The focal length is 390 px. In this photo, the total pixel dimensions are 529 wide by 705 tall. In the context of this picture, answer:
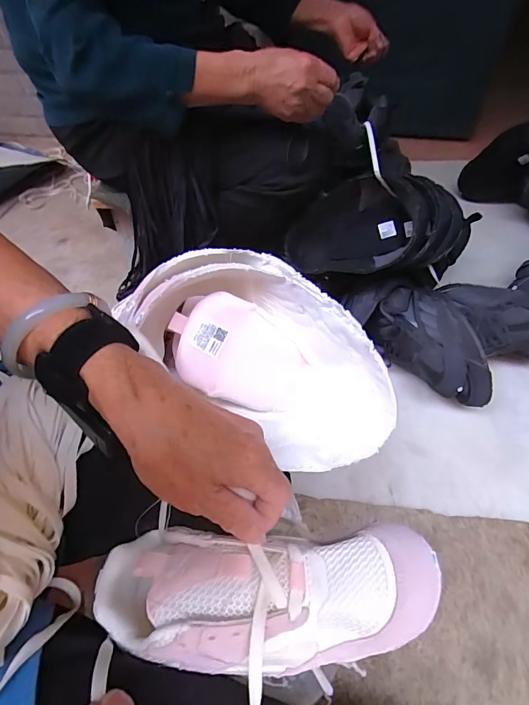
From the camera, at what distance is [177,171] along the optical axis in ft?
2.049

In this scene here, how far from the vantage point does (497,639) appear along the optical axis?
0.515 metres

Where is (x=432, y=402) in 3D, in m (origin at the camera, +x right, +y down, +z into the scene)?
(0.298, 0.090, 0.697)

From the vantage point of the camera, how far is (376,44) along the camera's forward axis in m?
0.733

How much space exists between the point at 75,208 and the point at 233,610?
1246mm

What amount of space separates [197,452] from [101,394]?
0.196 feet

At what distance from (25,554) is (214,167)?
551 millimetres

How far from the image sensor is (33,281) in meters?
0.226

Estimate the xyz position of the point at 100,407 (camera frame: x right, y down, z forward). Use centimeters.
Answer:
(-8.7, 2.9, 20.8)

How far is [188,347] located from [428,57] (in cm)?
112.1

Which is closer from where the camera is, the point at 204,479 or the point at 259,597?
the point at 204,479

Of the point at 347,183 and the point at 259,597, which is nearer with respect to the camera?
the point at 259,597

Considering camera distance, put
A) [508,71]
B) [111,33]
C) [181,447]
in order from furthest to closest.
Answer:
1. [508,71]
2. [111,33]
3. [181,447]

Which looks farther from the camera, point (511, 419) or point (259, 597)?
point (511, 419)

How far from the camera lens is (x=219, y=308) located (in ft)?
1.037

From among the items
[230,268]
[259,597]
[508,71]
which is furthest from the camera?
[508,71]

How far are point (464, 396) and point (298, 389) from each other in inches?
18.31

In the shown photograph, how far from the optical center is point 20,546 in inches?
10.56

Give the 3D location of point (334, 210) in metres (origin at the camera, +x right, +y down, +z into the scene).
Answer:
(0.120, -0.242, 0.670)

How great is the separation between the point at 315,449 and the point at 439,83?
48.02 inches

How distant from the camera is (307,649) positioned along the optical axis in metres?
0.237

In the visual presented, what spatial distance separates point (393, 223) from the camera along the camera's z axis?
66.9cm

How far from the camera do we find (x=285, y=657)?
9.41 inches
